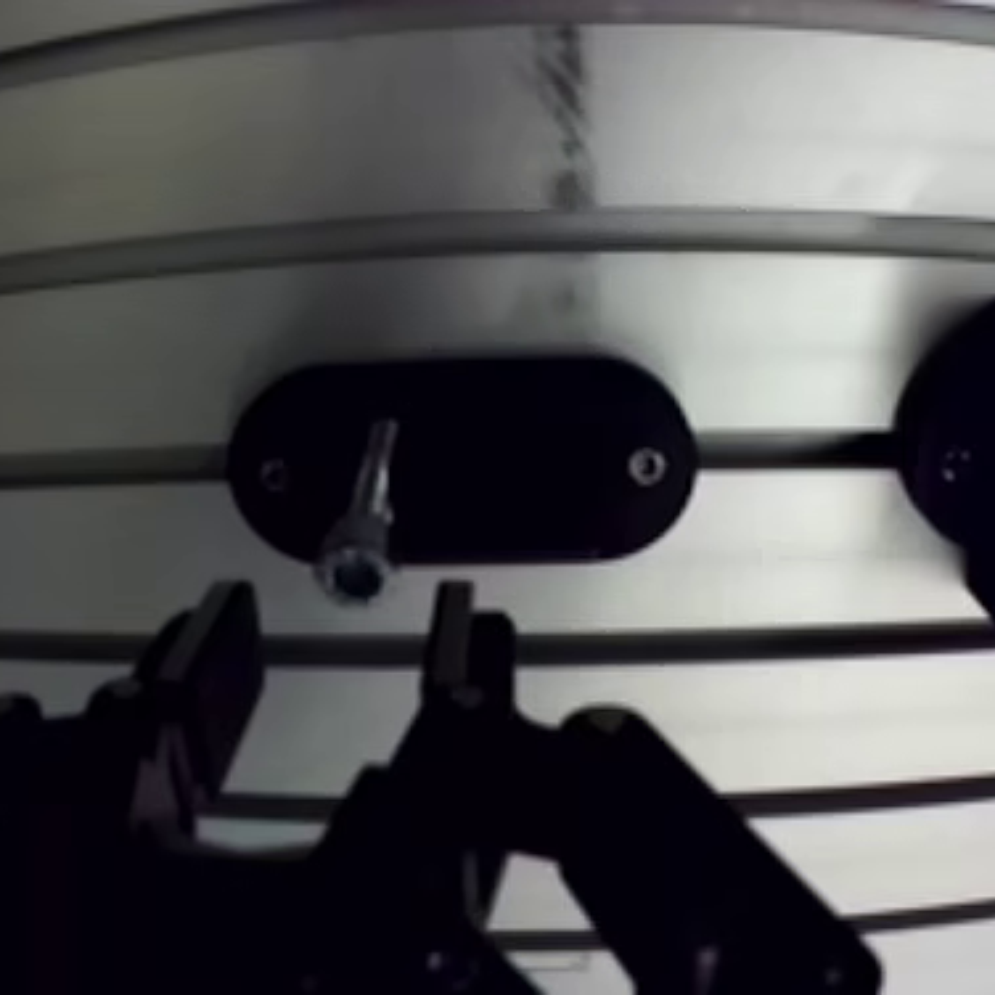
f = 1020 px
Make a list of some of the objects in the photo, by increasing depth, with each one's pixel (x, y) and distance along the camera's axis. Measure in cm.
silver metal bolt: [353, 564], 18.3 cm
black oval plate: [517, 459], 21.5 cm
silver metal bolt: [647, 467], 21.9 cm

